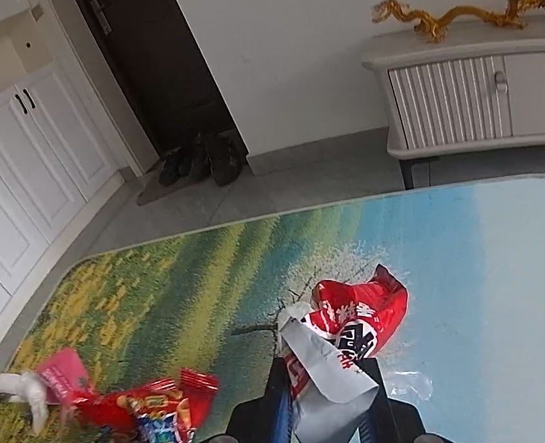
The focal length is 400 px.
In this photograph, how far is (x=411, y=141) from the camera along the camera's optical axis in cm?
98.9

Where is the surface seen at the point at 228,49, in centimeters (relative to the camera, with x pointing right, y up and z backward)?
(-16.7, 60.6, -129.5)

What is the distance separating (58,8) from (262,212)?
178.6cm

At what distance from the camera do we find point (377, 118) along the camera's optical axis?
127.1cm

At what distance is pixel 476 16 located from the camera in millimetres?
900

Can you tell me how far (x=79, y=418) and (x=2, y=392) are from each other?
0.107 meters

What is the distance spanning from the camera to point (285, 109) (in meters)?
1.379

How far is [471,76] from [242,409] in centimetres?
96.1

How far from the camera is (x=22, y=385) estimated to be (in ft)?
0.921

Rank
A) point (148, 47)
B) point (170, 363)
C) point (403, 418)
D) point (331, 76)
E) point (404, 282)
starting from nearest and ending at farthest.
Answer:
point (403, 418)
point (404, 282)
point (170, 363)
point (331, 76)
point (148, 47)

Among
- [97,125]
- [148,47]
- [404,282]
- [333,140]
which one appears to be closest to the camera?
[404,282]

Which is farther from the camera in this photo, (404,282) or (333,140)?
(333,140)

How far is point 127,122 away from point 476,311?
239.3 cm

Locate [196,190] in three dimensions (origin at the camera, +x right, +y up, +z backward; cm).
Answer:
(-34.0, 14.1, -174.5)

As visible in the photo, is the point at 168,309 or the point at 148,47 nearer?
the point at 168,309

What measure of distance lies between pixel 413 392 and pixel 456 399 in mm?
22

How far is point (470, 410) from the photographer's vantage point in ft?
0.503

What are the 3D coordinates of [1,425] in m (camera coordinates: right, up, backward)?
(-0.293, -0.195, -0.298)

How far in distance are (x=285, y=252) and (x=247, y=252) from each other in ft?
0.127

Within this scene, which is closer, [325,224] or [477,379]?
[477,379]

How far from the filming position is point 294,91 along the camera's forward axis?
1316 mm

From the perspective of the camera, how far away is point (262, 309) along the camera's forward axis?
27.1cm

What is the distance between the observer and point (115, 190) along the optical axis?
2.316 metres
